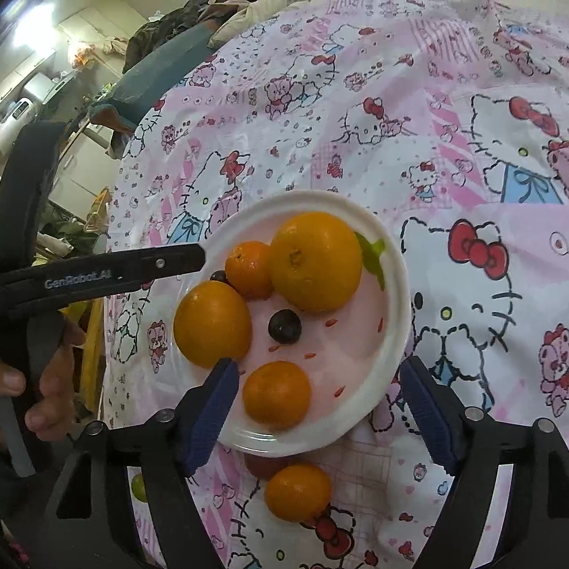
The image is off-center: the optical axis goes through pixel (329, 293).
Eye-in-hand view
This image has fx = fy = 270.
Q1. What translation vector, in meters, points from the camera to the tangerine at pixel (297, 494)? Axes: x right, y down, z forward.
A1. (-0.012, 0.114, 0.120)

